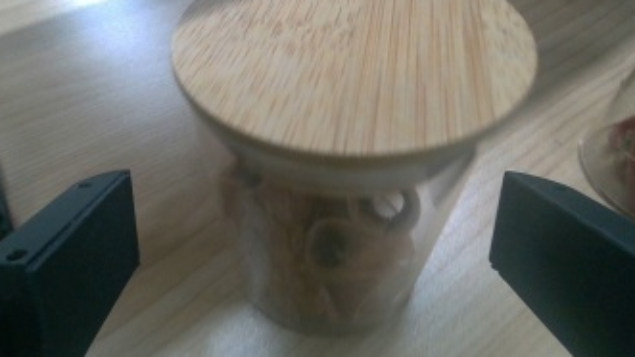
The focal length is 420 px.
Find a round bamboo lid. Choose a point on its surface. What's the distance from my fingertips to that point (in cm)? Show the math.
Where the fingertips would meet: at (313, 191), depth ≈ 11.4 cm
Round bamboo lid: at (355, 54), depth ≈ 7.3 cm
Forward = object depth - fingertip depth = 7.3 - 11.4 = -4.1 cm
Right of the fingertips ≈ 0.4 cm
Down from the fingertips ≈ -2.7 cm
Distance = √(forward² + right² + down²) = √((-4.1)² + 0.4² + (-2.7)²) = 4.9 cm
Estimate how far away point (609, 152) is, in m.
0.15
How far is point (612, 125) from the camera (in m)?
0.15
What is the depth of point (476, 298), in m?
0.13
